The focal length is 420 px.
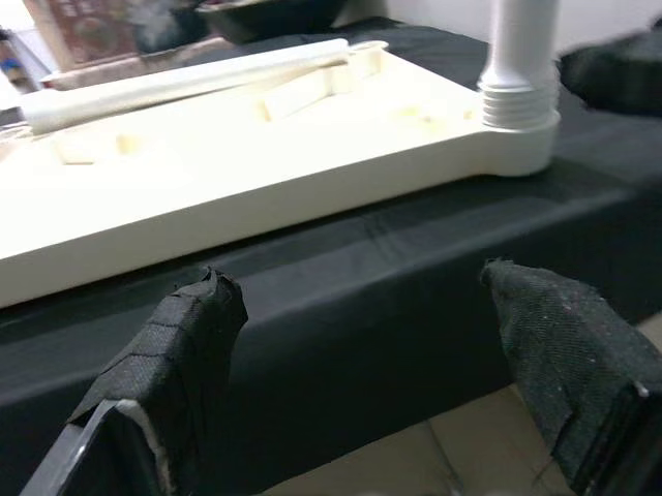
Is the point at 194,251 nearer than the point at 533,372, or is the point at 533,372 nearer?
the point at 533,372

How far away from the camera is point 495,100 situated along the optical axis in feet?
0.779

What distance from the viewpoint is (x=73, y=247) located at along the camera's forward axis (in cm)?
23.0

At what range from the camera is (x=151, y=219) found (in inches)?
9.17

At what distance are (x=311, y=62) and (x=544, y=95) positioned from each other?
26.5cm

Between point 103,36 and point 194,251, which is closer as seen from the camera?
point 194,251

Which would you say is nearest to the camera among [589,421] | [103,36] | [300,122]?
[589,421]

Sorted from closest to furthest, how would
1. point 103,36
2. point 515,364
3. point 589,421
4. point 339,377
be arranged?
point 589,421, point 515,364, point 339,377, point 103,36

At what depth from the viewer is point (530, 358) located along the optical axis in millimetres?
84

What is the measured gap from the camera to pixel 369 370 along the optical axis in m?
0.222

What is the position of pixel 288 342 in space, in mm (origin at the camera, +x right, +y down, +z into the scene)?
(-22, 46, 204)

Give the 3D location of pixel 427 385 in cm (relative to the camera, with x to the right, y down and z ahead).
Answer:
(5.3, 7.9, 24.0)

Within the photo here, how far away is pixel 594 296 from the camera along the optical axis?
0.254ft

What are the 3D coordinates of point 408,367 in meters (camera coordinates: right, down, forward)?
(0.040, 0.065, 0.229)

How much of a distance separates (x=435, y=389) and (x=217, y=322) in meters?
0.188

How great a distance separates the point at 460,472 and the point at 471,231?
68.8 centimetres

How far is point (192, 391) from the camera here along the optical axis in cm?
7.3

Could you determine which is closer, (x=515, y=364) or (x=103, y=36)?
(x=515, y=364)

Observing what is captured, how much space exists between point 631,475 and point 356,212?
0.690ft

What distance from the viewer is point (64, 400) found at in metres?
0.192

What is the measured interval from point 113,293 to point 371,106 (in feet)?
0.917

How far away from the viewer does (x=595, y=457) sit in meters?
0.065

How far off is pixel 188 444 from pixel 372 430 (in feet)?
0.618
